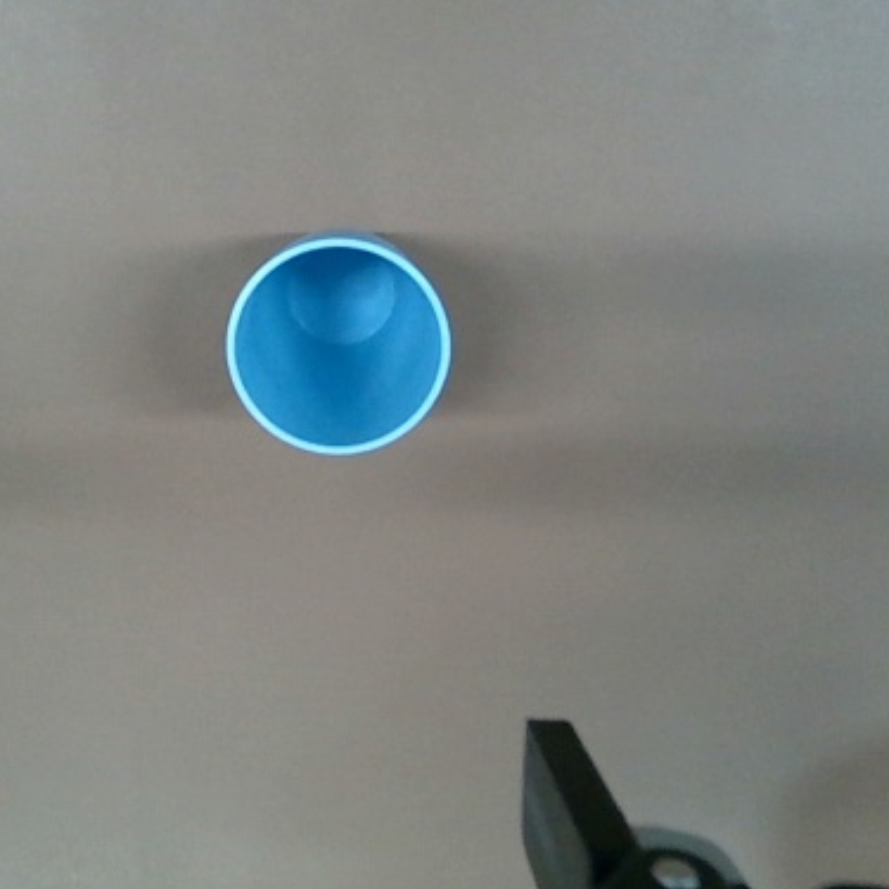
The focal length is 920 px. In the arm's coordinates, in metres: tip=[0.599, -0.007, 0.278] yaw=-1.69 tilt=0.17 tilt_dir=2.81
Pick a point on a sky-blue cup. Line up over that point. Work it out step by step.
Sky-blue cup: pixel (335, 325)
Spot straight below the gripper: (308, 422)
Error right in the picture ≈ 0.010 m
Error up in the picture ≈ 0.019 m
Picture right, in the arm's axes = (cos(yaw), sin(yaw)) = (cos(-1.69), sin(-1.69)) = (-0.119, -0.993)
Picture up, in the arm's axes = (-sin(yaw), cos(yaw)) = (0.993, -0.119)
Move = error right * picture right + error up * picture up = 0.010 * (-0.119, -0.993) + 0.019 * (0.993, -0.119) = (0.018, -0.012) m
Target = tip + move = (0.599, -0.007) + (0.018, -0.012) = (0.617, -0.019) m
Length of the move = sqrt(0.018^2 + (-0.012)^2) = 0.022 m
Lined up before the move (within 0.02 m)? 0.022 >= 0.02, so no
